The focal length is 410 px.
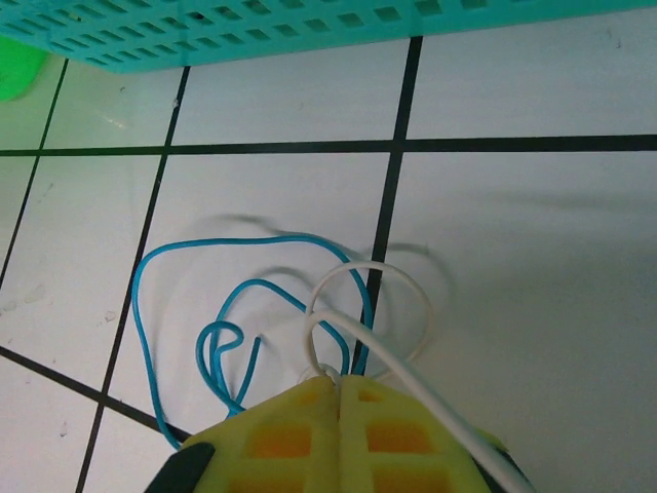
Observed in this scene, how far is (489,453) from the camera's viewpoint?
0.197 feet

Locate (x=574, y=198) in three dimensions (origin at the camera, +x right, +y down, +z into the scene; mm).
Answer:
(58, -12, 94)

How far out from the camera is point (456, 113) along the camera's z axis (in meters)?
0.11

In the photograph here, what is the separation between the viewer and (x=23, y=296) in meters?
0.19

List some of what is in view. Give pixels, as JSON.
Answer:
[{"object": "white cable", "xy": [406, 279]}]

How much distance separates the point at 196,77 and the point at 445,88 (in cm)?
10.4

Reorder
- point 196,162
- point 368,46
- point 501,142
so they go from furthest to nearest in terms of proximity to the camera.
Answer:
point 196,162
point 368,46
point 501,142

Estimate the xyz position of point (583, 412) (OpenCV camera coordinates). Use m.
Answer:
(0.054, 0.034, 0.085)

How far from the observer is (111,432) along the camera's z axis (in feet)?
0.48

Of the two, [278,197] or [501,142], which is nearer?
[501,142]

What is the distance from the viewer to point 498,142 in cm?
10.5

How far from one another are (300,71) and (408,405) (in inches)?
4.52

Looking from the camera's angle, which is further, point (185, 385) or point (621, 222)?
point (185, 385)

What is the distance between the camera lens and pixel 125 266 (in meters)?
0.16

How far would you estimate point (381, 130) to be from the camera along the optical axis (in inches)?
4.78

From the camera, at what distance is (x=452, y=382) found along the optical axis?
98mm

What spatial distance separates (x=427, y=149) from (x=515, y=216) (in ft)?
0.10
